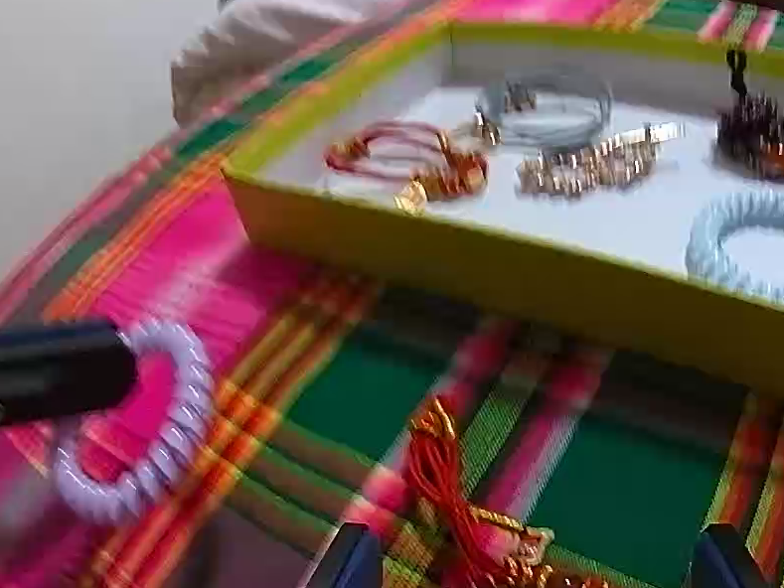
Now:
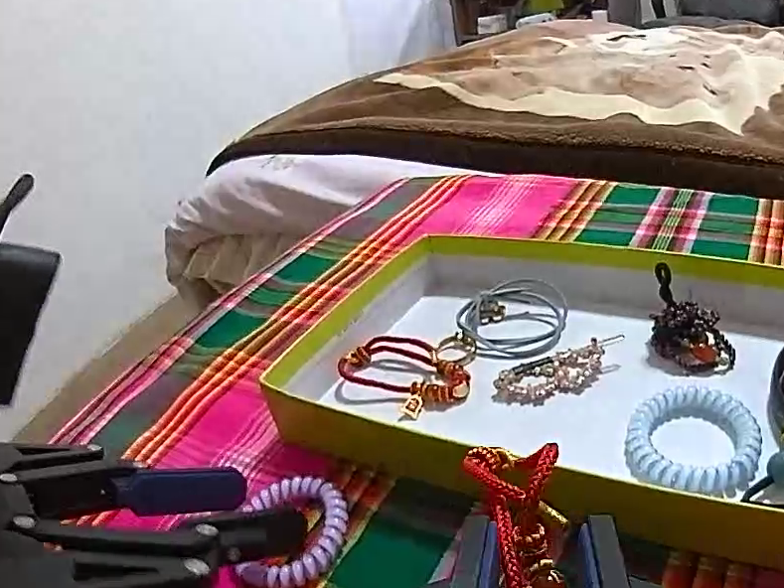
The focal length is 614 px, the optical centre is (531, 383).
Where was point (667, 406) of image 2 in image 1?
[740, 211]
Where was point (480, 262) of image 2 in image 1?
[507, 51]
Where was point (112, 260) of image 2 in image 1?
[122, 110]
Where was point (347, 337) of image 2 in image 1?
[339, 123]
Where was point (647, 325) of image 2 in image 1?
[712, 124]
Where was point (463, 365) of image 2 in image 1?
[480, 153]
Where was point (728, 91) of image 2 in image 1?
out of view
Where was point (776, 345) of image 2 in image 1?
out of view
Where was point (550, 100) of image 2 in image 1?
out of view
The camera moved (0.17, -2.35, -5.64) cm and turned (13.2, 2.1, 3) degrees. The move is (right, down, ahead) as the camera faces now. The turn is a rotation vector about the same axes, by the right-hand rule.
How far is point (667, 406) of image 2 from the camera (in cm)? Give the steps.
Same point in image 1: (740, 211)
Lens distortion: too large to triangulate
Depth ≈ 24.6 cm
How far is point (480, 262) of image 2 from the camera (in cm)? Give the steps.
Same point in image 1: (507, 51)
Lens distortion: too large to triangulate
Depth ≈ 34.1 cm
